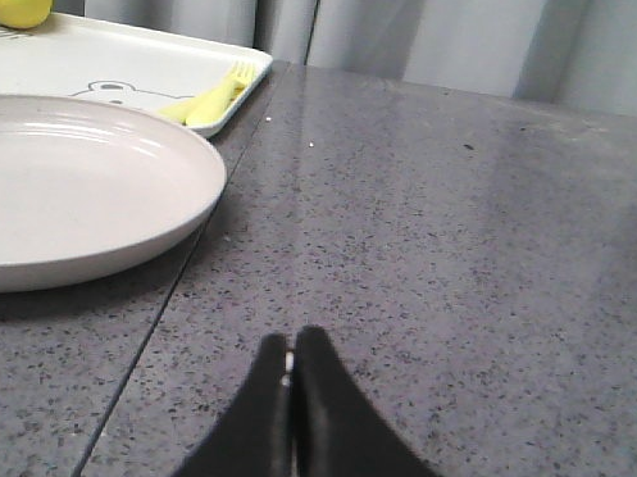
fingertips to the plate at (16,191) along approach axis (cm): 21.0
lateral move to align with the plate at (16,191) (cm): 14.2 left
